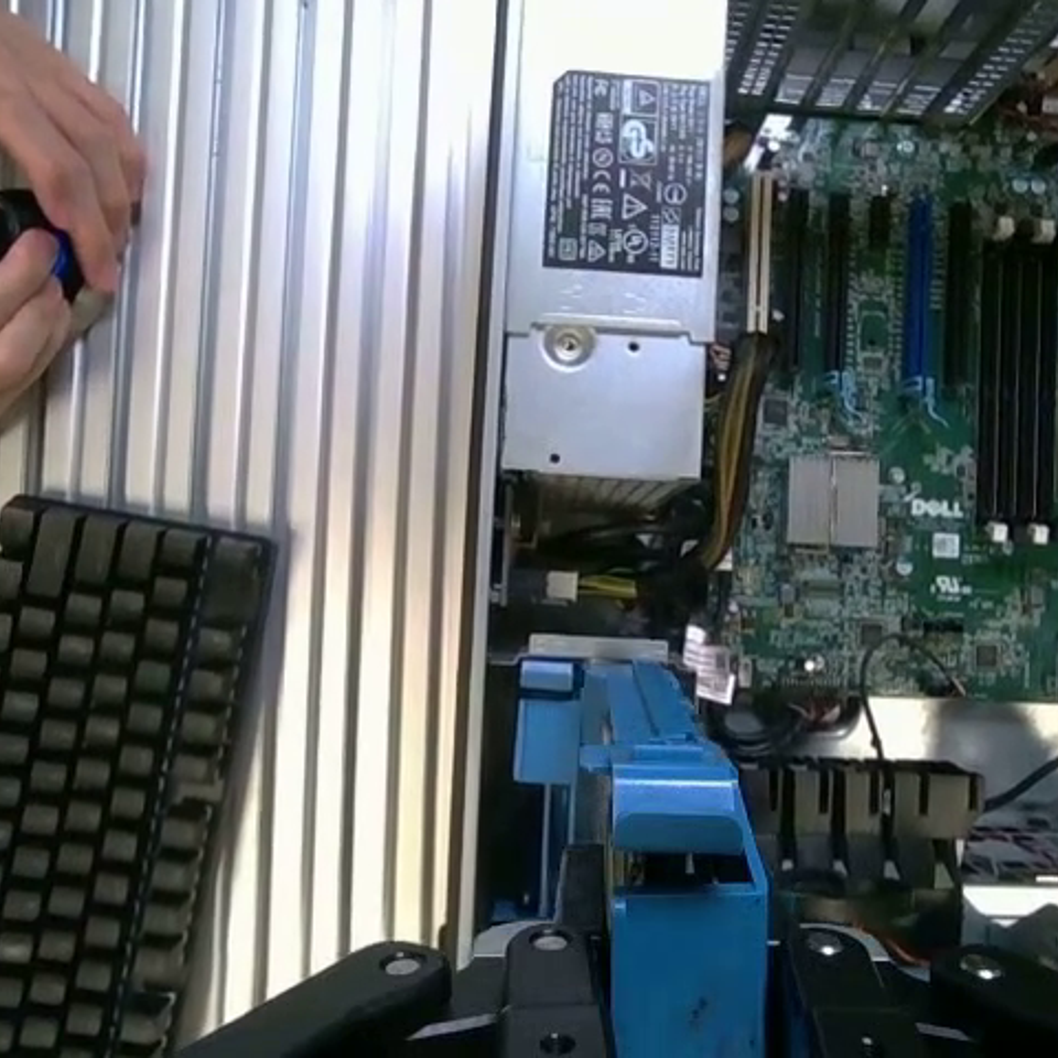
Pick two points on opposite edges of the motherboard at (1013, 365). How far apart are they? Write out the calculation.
True size: about 28.9 cm
Endpoints: (1011, 698), (1015, 114)
Size in pixels = sqrt((1015 - 1011)^2 + (698 - 114)^2) = 584 px
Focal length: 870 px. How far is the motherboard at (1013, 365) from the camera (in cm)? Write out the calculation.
Distance from the camera = focal length * true size / size in pixels = 870 * 28.9 / 584 = 43.1 cm
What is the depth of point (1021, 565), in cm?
42.1
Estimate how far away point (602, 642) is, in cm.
27.5
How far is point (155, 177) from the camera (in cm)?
43.1
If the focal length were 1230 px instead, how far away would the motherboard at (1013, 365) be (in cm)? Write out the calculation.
Distance from the camera = focal length * true size / size in pixels = 1230 * 28.9 / 584 = 60.9 cm
